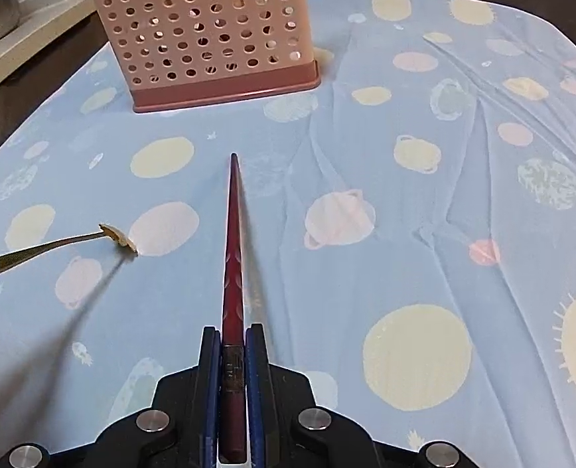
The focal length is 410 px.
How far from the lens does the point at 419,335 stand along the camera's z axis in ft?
0.608

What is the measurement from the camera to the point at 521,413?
149mm

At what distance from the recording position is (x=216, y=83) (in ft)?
1.156

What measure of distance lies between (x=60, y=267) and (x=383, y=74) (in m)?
0.319

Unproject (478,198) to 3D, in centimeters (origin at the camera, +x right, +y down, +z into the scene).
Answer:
(12.0, -2.2, 23.9)

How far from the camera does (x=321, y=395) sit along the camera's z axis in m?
0.172

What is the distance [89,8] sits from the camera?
74.9 cm

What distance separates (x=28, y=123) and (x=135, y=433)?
1.611ft

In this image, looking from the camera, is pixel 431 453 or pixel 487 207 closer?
pixel 431 453

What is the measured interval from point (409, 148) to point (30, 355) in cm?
28.2

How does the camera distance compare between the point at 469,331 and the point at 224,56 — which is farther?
the point at 224,56

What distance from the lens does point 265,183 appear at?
0.272m

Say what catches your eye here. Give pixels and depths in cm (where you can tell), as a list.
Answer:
- pink perforated utensil holder [211, 26]: 31.1 cm
- dark red chopstick [233, 244]

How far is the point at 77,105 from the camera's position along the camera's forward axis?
420 millimetres

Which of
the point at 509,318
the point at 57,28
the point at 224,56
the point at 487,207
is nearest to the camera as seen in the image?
the point at 509,318

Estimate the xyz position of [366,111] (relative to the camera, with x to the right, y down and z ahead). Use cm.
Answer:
(6.5, -9.8, 31.8)

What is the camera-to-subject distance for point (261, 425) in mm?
76

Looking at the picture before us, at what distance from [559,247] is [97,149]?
369 millimetres
